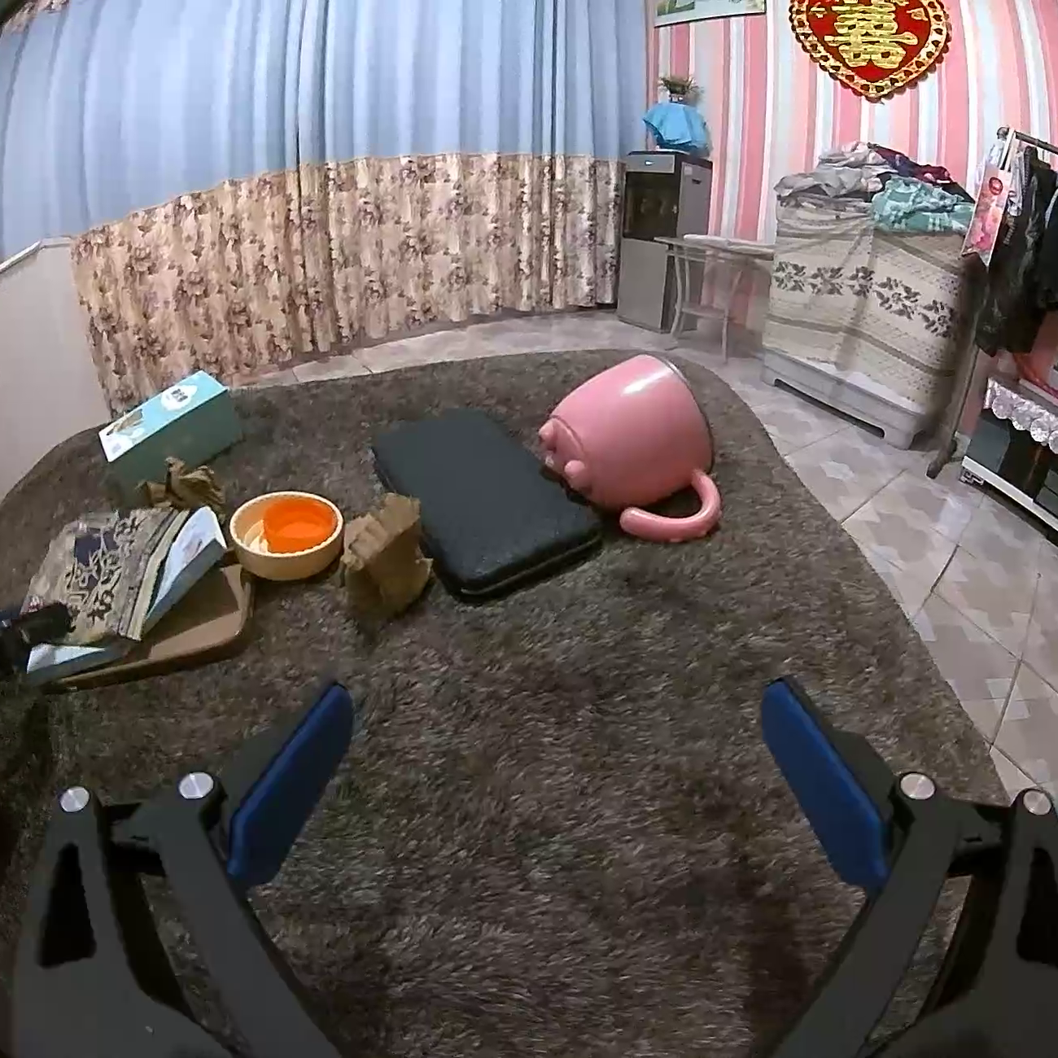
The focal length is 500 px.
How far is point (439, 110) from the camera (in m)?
1.692
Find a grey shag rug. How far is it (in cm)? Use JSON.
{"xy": [553, 652], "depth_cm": 19.7}
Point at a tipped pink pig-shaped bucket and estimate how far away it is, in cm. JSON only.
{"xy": [635, 444], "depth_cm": 24.1}
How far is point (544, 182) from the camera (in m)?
2.183
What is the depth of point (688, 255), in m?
2.183
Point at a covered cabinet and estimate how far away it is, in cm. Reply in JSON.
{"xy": [863, 302], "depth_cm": 142.5}
